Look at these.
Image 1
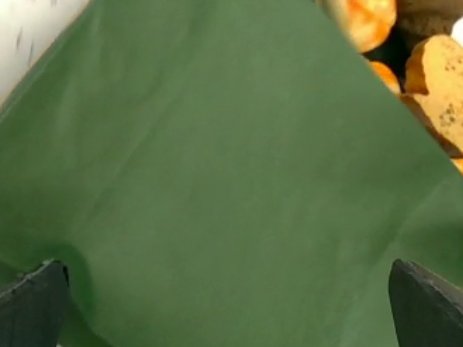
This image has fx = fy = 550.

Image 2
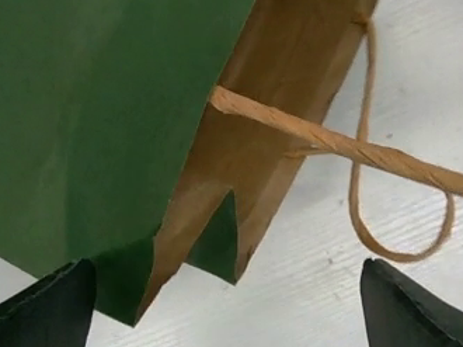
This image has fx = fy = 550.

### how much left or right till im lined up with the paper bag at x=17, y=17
Left by 6.6 centimetres

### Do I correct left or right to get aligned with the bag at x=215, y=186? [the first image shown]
Left

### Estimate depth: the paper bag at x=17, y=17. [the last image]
16.3 centimetres

